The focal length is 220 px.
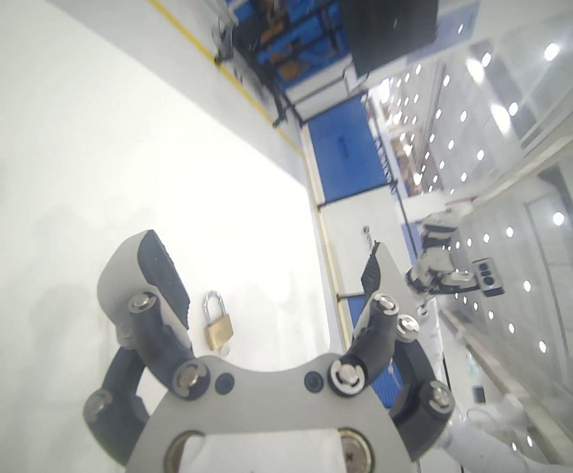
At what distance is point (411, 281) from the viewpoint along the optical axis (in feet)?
1.491

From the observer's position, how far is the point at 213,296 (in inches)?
12.65

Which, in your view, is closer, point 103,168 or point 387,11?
point 103,168

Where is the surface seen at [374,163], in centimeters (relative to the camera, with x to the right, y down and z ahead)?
(135.6, -103.7, 299.5)

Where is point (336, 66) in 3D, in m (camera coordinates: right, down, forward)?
(0.740, -2.150, 2.607)

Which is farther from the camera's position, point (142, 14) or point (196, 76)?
point (196, 76)

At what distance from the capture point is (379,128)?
3153 mm

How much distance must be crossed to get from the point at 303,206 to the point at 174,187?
0.541m

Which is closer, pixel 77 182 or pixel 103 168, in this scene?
pixel 77 182

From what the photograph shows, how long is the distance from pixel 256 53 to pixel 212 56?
49.2 centimetres

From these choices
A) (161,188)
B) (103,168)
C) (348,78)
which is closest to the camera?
(103,168)

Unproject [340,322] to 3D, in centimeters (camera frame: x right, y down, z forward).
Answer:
(92.5, 126.7, 313.0)

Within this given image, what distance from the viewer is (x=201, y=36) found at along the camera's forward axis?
1.632 m

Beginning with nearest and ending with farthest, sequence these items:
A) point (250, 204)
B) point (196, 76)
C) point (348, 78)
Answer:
point (250, 204) < point (196, 76) < point (348, 78)

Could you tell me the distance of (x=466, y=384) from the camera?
486.1cm

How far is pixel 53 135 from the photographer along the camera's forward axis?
184 millimetres

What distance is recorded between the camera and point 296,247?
2.135 ft

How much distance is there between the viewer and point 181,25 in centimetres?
144.5

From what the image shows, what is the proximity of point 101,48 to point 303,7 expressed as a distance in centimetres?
263.9

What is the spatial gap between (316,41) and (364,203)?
6.432ft

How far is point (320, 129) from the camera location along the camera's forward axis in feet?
11.331

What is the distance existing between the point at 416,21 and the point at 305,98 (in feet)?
5.155

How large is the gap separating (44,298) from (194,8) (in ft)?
8.153
